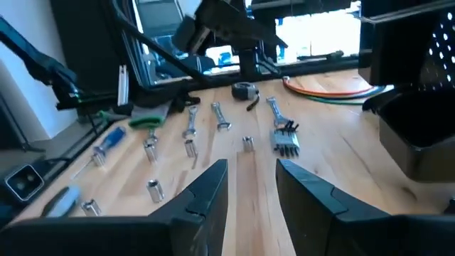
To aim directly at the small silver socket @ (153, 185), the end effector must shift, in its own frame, down.
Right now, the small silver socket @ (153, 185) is 23.9 centimeters from the gripper tips.
